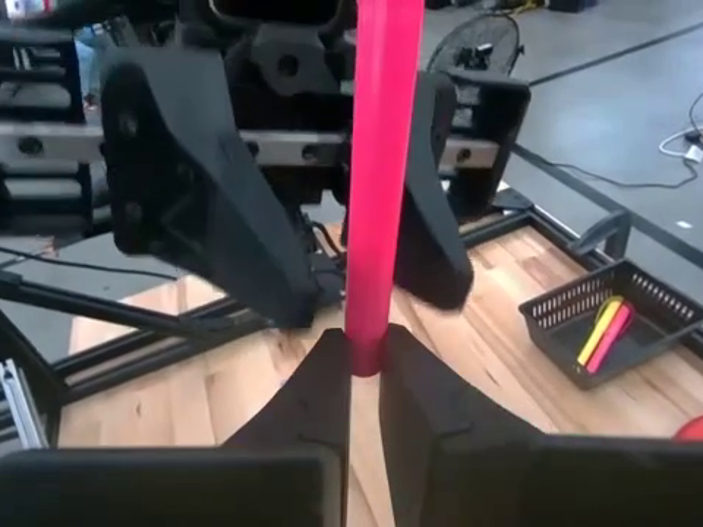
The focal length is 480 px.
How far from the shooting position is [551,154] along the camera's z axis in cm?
249.9

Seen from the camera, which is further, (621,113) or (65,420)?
(621,113)

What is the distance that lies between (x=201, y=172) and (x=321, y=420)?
0.07 meters

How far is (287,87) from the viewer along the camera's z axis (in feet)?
0.50

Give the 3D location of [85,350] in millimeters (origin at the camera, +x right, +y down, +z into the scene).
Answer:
(-390, 128, 661)

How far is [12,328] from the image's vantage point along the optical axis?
535 mm

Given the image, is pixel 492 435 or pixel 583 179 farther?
pixel 583 179

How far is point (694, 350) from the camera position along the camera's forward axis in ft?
1.77

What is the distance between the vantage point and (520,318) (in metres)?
0.61

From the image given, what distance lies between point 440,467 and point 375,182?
47mm

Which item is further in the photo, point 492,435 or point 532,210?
point 532,210

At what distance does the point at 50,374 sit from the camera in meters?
0.59

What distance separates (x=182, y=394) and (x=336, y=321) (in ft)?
0.74

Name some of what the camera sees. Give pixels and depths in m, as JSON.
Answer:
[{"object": "black bin", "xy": [611, 316], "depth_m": 0.578}]

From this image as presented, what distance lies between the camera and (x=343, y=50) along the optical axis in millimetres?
158

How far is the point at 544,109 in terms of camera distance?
2882mm

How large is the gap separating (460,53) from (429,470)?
3018 mm

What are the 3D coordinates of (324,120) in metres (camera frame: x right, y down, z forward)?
(-0.010, -0.049, 0.162)
